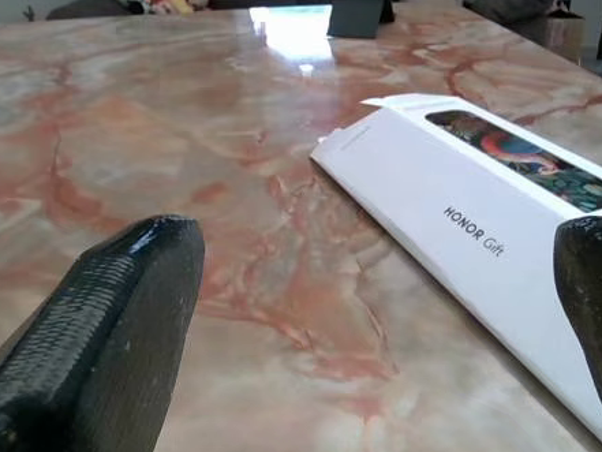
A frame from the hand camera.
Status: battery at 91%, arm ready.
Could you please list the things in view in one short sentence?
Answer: I can see a white package marked "HONOR Gift" on a marbled surface, two dark gripper fingers, and some dark, unclear items in the background.
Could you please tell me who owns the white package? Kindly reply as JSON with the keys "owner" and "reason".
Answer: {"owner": null, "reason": "The photo does not show who owns the package, so I cannot tell."}
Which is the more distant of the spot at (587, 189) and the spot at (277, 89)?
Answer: The spot at (277, 89).
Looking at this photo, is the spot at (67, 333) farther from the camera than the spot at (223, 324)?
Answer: No.
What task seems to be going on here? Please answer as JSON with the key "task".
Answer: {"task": "The gripper may be approaching an item on the table to pick it up, though a single photo cannot confirm this."}
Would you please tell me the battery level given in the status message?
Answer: It is 91%.
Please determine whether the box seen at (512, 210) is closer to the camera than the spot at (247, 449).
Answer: No.
